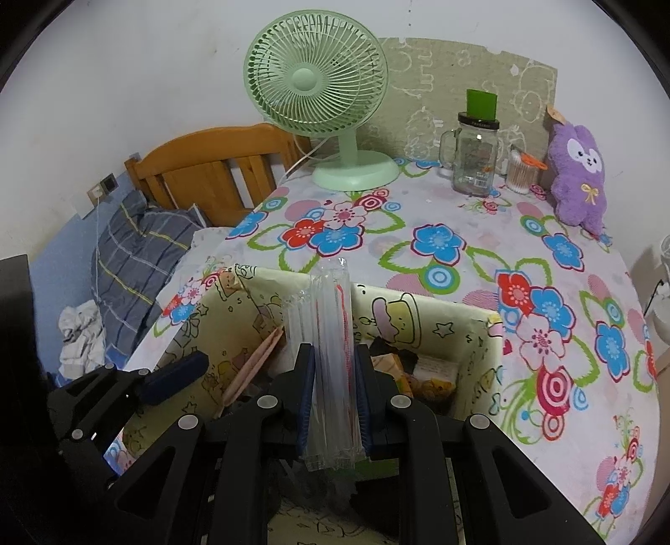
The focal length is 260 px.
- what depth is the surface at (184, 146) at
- It's about 0.655 m away.
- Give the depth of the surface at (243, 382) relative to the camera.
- Roughly 0.165 m.
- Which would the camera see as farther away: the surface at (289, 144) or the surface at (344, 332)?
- the surface at (289, 144)
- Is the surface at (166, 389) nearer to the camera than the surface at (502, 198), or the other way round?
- the surface at (166, 389)
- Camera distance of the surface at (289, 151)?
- It's roughly 0.558 m from the lens.
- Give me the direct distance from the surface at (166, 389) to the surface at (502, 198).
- I'd say 0.523 m.
